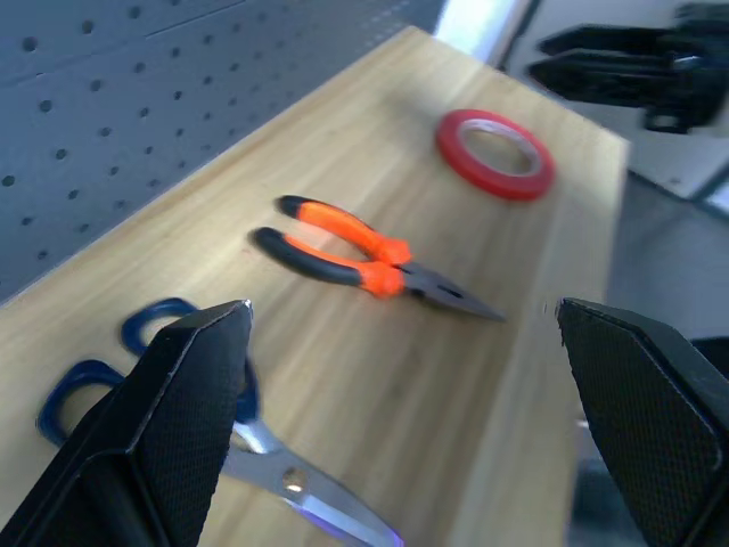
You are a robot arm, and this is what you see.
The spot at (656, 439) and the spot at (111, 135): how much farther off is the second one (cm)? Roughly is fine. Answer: 16
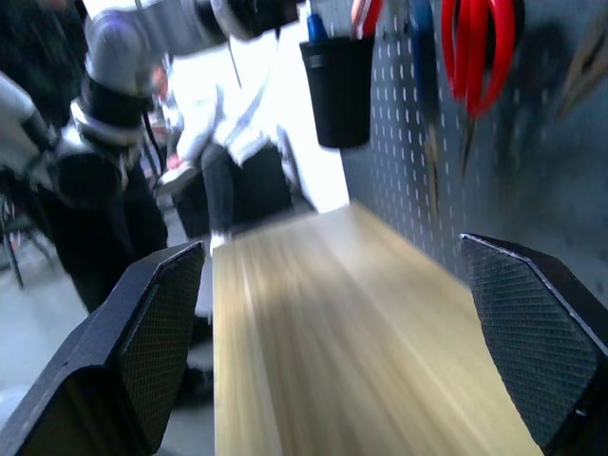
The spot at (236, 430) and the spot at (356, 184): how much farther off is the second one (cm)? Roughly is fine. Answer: 42
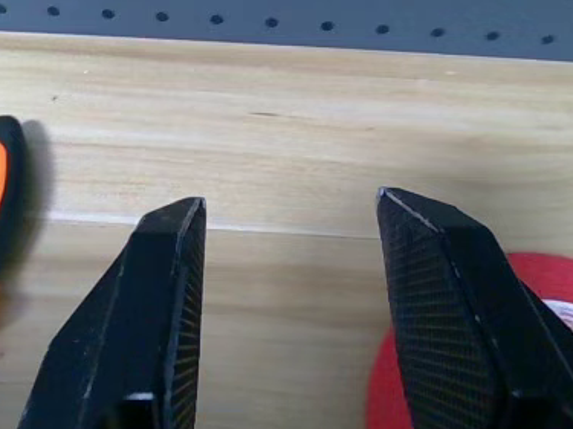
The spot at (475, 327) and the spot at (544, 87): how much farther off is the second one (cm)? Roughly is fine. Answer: 21
